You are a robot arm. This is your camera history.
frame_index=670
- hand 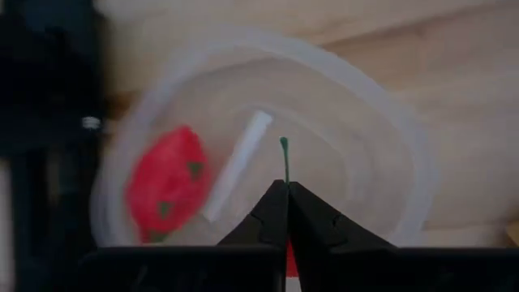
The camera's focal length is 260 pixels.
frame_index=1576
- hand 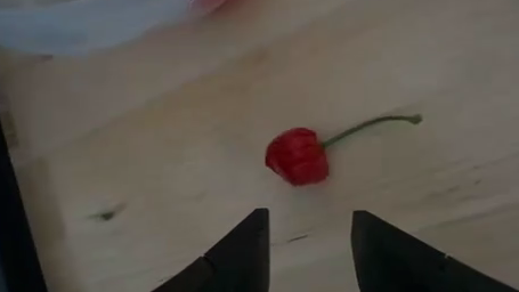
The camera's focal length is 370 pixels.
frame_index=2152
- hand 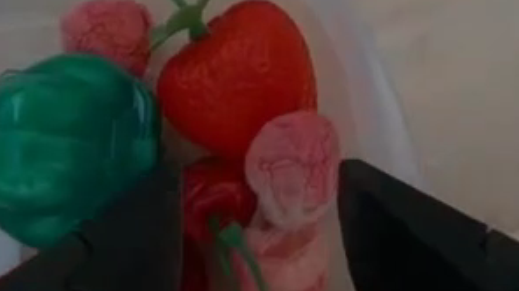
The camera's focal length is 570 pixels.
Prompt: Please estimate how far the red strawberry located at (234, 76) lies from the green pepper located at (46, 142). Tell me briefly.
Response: Straight line: 1.7 in.

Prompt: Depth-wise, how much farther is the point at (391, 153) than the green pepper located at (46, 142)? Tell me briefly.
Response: Approximately 2.0 in.

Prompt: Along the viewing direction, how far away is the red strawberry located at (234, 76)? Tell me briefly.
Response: 4.9 in from the camera.

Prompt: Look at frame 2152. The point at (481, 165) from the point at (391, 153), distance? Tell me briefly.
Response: Best guess: 1.0 in.

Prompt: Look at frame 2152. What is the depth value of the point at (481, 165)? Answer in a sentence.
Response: It's about 6.6 in away.

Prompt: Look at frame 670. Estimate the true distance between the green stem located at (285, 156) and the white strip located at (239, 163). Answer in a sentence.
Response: I'd say 1.3 in.

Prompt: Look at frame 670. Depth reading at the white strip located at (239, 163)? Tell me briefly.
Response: About 7.7 in from the camera.

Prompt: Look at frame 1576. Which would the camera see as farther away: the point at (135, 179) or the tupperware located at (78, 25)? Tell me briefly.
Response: The point at (135, 179).

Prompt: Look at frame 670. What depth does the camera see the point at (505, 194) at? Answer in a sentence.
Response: It's about 6.3 in away.

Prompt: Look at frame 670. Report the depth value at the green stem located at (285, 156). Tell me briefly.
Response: Looks like 7.4 in.

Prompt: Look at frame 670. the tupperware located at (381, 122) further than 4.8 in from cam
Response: yes

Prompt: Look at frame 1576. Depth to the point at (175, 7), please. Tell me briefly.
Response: Somewhere near 5.6 in.

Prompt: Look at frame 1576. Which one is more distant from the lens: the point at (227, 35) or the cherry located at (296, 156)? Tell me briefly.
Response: The point at (227, 35).

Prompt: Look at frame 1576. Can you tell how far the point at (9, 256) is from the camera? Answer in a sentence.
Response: The camera is 7.8 in from the point at (9, 256).

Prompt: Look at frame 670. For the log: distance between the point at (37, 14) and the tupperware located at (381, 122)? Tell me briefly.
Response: Close to 10.6 in.

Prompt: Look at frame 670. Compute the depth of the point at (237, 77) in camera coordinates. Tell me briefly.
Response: Around 7.9 in.

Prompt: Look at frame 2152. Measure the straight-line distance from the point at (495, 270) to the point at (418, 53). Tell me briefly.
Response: Estimated: 4.4 in.

